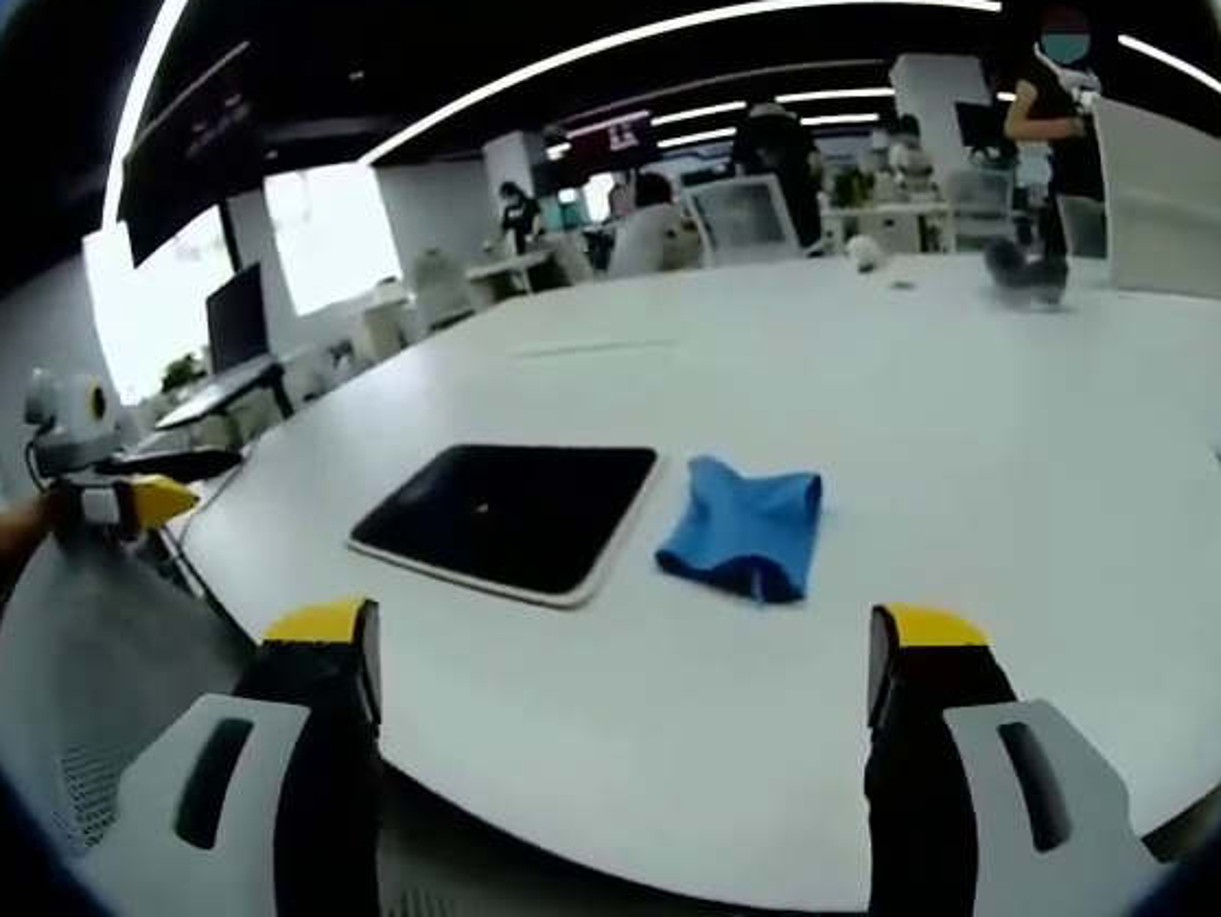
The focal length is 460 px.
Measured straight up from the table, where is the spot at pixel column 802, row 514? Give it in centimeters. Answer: 1.6 cm
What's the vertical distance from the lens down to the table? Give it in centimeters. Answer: 18.7 cm
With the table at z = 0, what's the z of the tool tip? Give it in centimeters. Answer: 8.6 cm
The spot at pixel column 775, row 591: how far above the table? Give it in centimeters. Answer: 0.0 cm
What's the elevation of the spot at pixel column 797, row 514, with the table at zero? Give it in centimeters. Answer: 1.7 cm
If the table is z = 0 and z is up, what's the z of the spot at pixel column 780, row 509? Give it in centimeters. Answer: 1.9 cm
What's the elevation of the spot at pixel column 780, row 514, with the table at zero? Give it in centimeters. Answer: 1.7 cm
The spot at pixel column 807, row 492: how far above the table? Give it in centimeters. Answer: 2.2 cm
